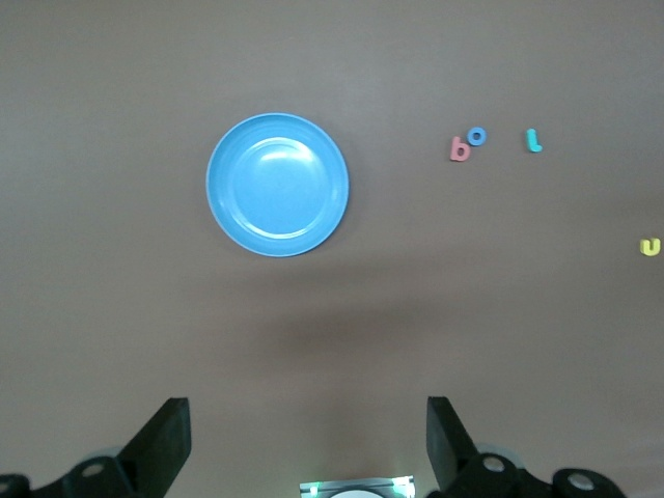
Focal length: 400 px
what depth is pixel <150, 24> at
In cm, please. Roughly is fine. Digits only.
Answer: 54
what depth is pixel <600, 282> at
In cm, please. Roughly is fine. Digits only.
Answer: 60
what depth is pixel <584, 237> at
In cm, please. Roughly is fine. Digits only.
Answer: 59
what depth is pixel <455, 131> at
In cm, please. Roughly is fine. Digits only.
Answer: 56
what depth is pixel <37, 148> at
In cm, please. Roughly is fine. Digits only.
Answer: 58
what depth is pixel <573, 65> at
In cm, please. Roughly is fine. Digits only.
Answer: 54
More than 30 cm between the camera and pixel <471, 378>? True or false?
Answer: True.
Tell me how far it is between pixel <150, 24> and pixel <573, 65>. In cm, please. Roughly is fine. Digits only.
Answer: 58
